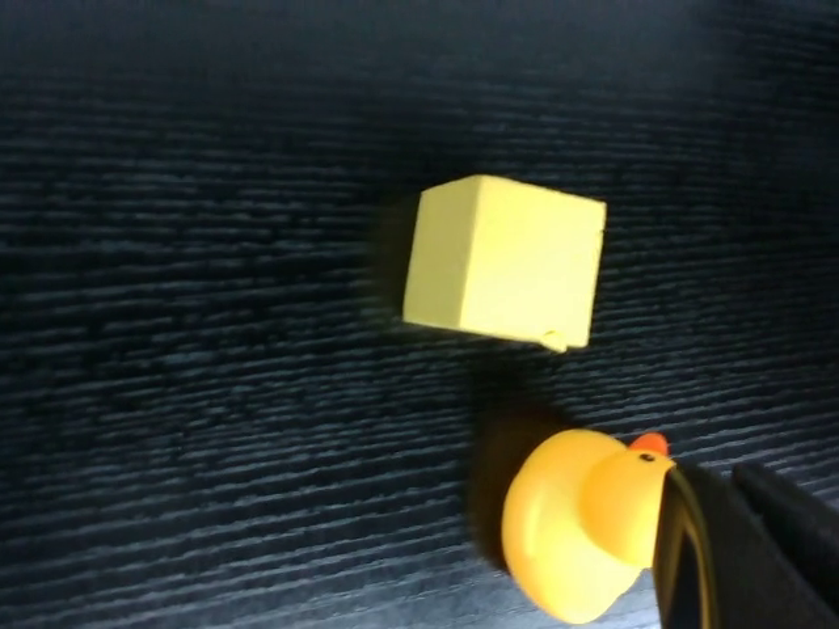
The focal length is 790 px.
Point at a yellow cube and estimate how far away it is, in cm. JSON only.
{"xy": [505, 262], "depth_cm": 18.6}
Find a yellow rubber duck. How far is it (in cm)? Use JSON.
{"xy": [577, 537], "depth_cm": 20.5}
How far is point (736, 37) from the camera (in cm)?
25.9
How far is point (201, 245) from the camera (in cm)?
19.5
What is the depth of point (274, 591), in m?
0.202
